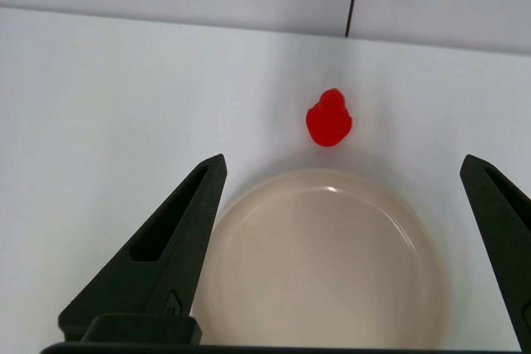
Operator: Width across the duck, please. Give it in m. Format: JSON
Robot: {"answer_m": 0.046}
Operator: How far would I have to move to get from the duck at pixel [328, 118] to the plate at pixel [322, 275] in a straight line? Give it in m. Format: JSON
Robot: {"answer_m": 0.150}
